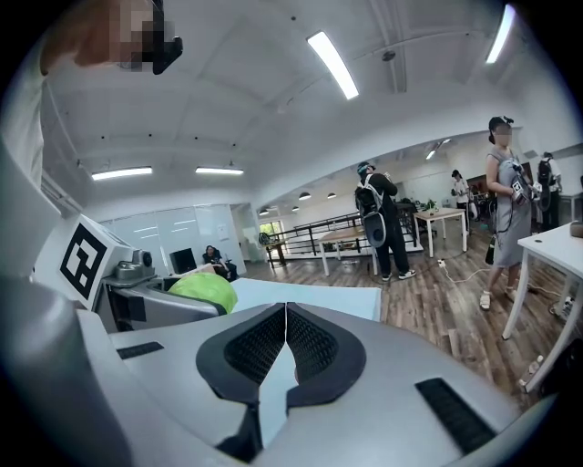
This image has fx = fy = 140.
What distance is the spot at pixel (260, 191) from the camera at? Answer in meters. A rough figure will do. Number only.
4.5
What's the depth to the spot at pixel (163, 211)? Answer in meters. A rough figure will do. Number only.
2.7
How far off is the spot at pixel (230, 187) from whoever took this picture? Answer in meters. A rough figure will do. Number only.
4.1
